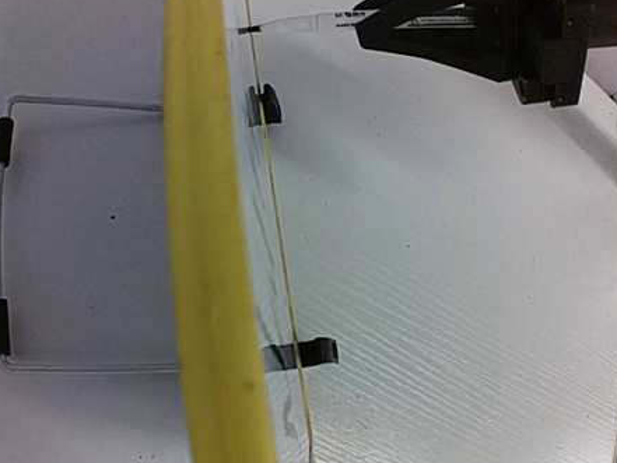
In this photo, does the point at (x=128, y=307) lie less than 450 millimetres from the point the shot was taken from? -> yes
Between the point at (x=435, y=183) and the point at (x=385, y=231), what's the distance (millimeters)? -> Around 67 millimetres, point to point.
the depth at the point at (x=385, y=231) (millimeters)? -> Looks like 309 millimetres.
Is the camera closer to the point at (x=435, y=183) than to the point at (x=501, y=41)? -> no
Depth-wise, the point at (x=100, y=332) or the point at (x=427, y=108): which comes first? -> It's the point at (x=100, y=332).
